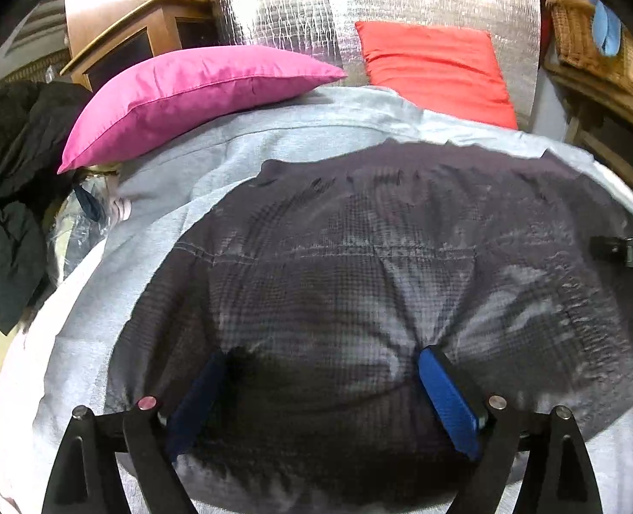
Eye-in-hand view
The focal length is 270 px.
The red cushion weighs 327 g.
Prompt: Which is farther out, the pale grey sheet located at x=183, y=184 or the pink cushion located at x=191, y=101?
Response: pale grey sheet

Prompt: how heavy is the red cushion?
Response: 327 g

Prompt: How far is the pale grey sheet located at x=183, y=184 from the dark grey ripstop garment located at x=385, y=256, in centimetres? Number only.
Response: 33.0

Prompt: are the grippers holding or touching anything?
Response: Yes, the dark fabric on the bed

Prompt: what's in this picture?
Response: A dark grey garment is spread out on a bed with a pale grey-blue cover, with a pink cushion and a red cushion behind it and two black grippers with blue pads in front.

